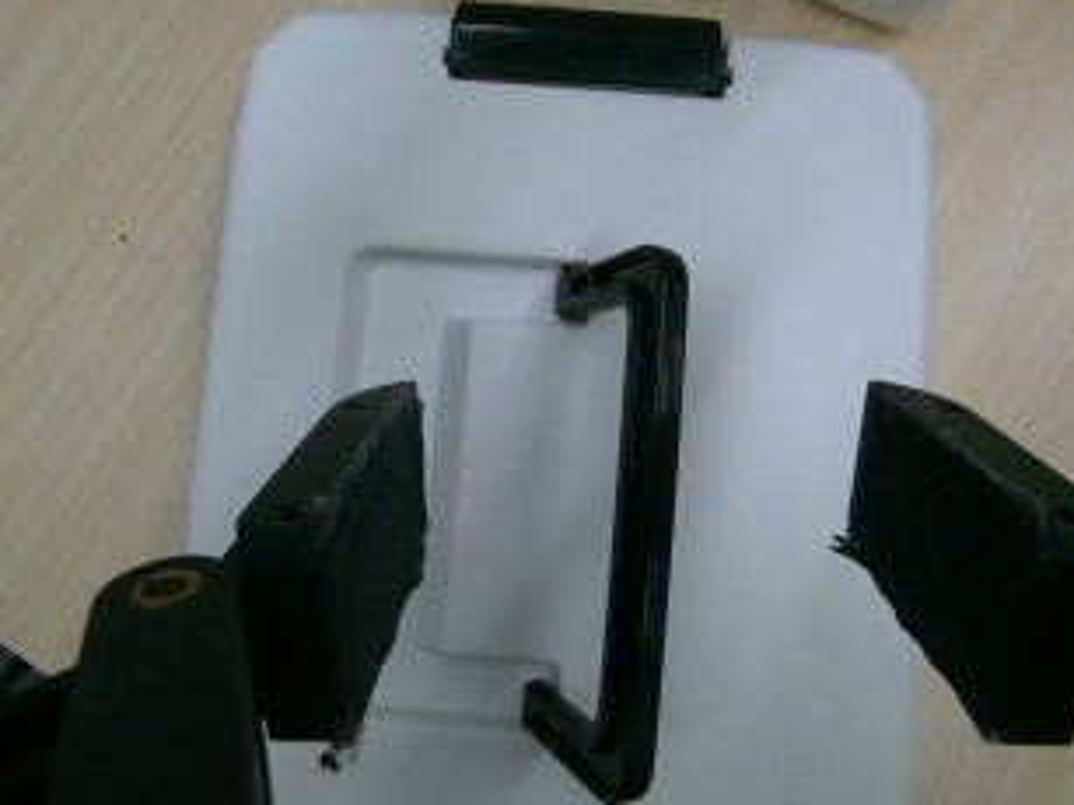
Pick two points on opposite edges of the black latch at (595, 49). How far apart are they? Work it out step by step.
Physical size ~ 6.8 cm
Opposite edges: (450, 38), (725, 59)
Size in the image = sqrt((725 - 450)**2 + (59 - 38)**2) = 276 px
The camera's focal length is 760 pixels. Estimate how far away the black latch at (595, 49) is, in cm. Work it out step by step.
Distance from the camera = focal length * physical size / size in the image = 760 * 6.8 / 276 = 18.7 cm
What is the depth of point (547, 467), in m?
0.183
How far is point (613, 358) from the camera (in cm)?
18.4
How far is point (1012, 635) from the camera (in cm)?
7.0
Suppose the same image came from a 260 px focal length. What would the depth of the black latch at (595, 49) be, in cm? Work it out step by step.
Distance from the camera = focal length * physical size / size in the image = 260 * 6.8 / 276 = 6.4 cm
